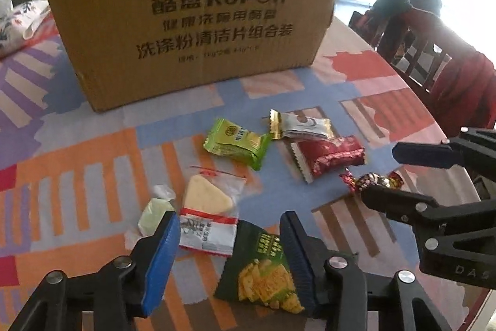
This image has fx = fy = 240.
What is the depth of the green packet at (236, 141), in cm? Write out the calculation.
Actual span ≈ 4.4 cm
Endpoints: (209, 131), (265, 153)
Apparent span = √((265 - 209)² + (153 - 131)²) = 60 px
Depth = focal length × actual span / apparent span = 240 × 4.4 / 60 = 17.6 cm
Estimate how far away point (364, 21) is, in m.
0.456
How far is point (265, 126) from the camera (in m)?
0.197
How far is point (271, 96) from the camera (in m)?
0.217
